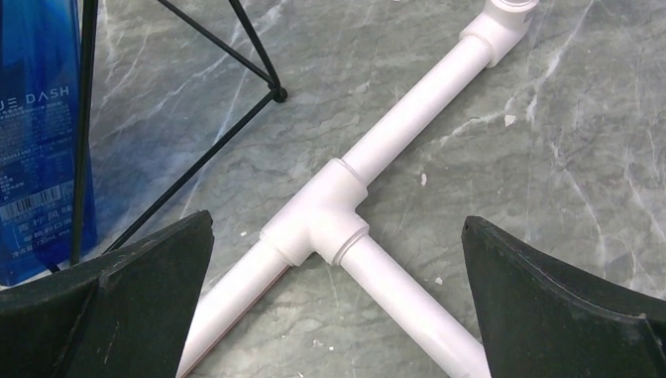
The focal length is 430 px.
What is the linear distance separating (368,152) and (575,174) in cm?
14.0

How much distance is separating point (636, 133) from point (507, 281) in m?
0.245

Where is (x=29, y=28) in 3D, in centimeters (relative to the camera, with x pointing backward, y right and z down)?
(-19.0, -13.4, -7.1)

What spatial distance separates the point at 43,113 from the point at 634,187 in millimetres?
346

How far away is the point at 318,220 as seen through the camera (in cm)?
26.2

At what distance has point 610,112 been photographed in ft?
0.939

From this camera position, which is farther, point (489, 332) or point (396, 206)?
point (396, 206)

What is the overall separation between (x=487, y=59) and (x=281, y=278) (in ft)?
0.668

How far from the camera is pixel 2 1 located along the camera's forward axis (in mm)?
180

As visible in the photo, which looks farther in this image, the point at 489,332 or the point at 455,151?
the point at 455,151

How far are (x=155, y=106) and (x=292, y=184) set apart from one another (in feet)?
0.437

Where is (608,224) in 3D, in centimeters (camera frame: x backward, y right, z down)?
(-26.6, 17.5, 2.3)

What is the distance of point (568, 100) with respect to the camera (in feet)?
0.962

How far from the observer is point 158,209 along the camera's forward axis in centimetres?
30.8

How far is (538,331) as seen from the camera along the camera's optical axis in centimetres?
9.0

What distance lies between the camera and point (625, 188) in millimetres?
271

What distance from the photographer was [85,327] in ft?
0.269

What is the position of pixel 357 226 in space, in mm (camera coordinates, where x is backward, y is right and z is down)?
(-259, 15, 22)

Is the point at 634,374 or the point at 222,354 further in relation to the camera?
the point at 222,354

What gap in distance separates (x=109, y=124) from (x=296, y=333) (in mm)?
221

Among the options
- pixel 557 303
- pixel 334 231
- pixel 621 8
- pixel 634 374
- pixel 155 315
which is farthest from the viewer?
pixel 621 8

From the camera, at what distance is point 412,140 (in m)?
0.302

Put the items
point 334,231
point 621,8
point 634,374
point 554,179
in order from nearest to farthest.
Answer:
point 634,374 → point 334,231 → point 554,179 → point 621,8
